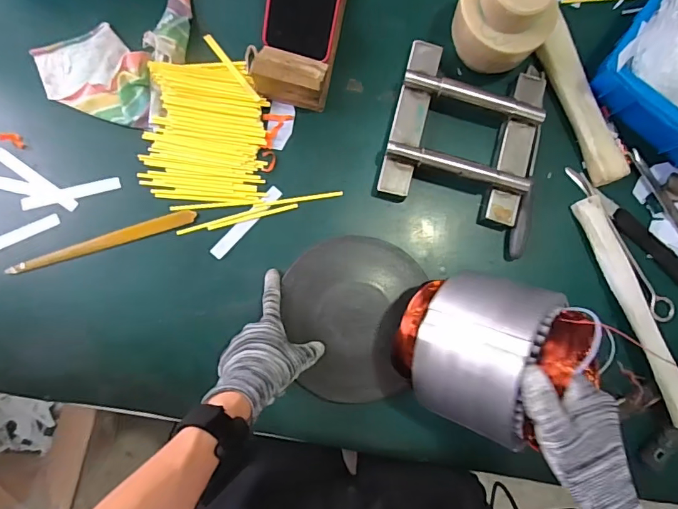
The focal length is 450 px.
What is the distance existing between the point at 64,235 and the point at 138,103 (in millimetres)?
177

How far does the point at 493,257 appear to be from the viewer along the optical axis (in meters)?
0.559

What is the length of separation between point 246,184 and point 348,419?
305 mm

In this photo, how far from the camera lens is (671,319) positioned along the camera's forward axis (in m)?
0.541

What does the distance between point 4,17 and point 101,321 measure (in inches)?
14.99

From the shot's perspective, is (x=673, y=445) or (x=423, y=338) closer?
(x=423, y=338)

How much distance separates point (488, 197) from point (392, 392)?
0.267 meters

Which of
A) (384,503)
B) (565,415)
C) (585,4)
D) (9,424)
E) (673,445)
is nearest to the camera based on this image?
(565,415)

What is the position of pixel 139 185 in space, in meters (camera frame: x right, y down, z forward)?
(-0.234, -0.081, 0.552)

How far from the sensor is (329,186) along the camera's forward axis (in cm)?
55.9

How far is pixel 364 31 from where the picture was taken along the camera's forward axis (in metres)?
0.570

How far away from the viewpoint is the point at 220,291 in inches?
21.43

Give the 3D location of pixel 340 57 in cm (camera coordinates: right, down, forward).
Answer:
(0.4, -24.9, 56.8)

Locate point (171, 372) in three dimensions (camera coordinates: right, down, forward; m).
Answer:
(-0.190, 0.135, 0.530)

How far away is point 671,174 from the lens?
0.547 m

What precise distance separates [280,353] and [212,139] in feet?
0.890

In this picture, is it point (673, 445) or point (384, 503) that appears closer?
point (384, 503)

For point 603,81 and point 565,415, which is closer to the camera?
point 565,415

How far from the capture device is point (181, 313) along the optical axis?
542mm

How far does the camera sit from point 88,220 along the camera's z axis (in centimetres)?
55.5

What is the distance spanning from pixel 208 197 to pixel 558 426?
44.3 centimetres

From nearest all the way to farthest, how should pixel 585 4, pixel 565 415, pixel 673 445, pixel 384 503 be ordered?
pixel 565 415 → pixel 384 503 → pixel 673 445 → pixel 585 4

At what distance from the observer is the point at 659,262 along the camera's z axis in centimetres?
54.7
